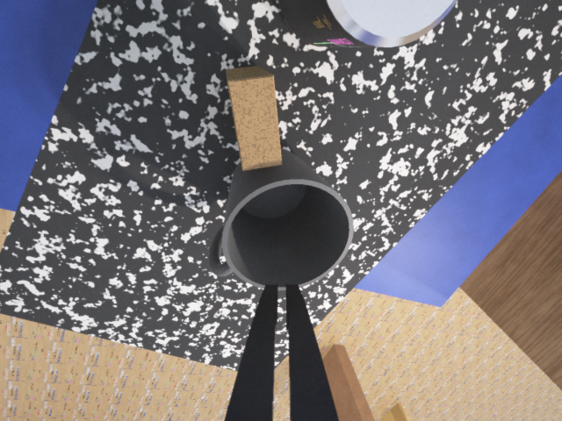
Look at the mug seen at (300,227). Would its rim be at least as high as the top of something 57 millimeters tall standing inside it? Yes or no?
yes
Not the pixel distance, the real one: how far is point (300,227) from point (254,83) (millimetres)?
146 millimeters
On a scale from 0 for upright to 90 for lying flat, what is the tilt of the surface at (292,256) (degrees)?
5 degrees
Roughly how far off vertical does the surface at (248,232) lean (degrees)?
6 degrees
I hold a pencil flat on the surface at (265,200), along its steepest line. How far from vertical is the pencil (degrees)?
90 degrees
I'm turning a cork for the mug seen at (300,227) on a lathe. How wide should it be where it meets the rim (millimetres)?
86 millimeters
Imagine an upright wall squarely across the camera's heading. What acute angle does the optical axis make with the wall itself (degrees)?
31 degrees
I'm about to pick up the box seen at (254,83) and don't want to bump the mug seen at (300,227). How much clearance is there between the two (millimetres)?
7 millimeters
